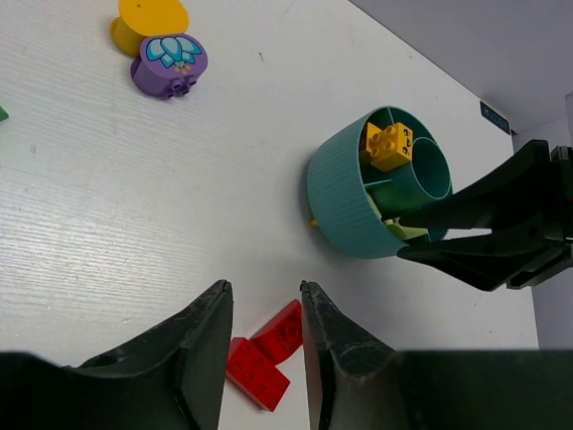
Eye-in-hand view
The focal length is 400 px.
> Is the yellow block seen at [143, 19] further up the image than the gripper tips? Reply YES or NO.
YES.
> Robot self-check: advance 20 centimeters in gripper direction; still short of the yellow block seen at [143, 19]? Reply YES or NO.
YES
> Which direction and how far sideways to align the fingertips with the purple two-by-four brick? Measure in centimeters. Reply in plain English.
The left-right offset of the purple two-by-four brick with respect to the end effector is 9.0 centimeters left.
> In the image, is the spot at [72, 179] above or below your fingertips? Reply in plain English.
In the image, the spot at [72, 179] is above the fingertips.
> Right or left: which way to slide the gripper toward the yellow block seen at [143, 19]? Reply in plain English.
In the photo, the yellow block seen at [143, 19] is found to the left of the gripper.
